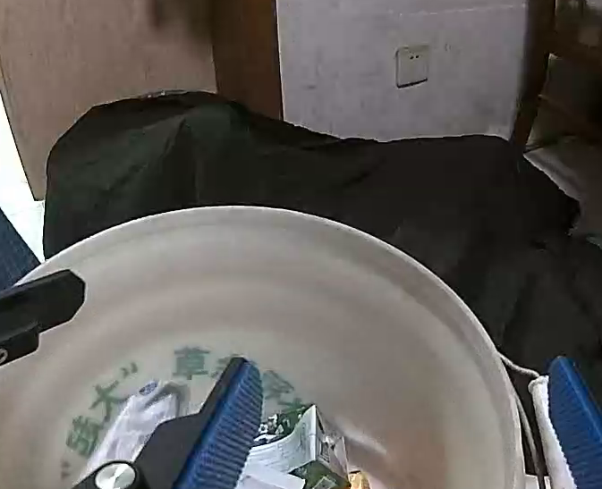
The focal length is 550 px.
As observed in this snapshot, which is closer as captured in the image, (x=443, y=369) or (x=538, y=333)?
(x=443, y=369)

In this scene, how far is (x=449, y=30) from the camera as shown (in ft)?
3.764

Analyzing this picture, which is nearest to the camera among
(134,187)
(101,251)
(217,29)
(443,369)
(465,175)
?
(443,369)

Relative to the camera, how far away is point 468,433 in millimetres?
217

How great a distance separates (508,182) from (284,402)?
0.822m

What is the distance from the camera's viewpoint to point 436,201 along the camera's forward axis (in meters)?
0.972

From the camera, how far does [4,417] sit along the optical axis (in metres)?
0.239

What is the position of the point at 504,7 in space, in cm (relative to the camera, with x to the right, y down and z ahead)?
(47.3, -57.7, 116.6)

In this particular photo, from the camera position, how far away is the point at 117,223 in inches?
34.05

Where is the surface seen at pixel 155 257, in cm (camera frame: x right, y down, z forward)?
(-8.1, 0.7, 29.5)

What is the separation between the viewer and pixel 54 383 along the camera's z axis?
278 mm

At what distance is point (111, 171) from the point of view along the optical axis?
89.2 centimetres

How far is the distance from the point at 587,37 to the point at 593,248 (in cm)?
61.8

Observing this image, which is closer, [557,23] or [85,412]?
[85,412]

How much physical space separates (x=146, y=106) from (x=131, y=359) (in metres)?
0.863

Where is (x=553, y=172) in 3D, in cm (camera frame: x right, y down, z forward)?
(66.8, -19.5, 134.3)

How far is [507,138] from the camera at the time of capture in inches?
55.35

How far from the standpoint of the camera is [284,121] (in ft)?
3.636

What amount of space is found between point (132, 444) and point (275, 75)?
2.835 ft

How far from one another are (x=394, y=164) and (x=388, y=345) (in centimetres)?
86.0

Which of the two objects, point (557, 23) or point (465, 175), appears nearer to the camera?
point (465, 175)

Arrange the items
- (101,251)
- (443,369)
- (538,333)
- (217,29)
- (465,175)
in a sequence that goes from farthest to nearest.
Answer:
(217,29)
(465,175)
(538,333)
(101,251)
(443,369)

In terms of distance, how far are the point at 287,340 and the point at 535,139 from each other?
131.1 centimetres
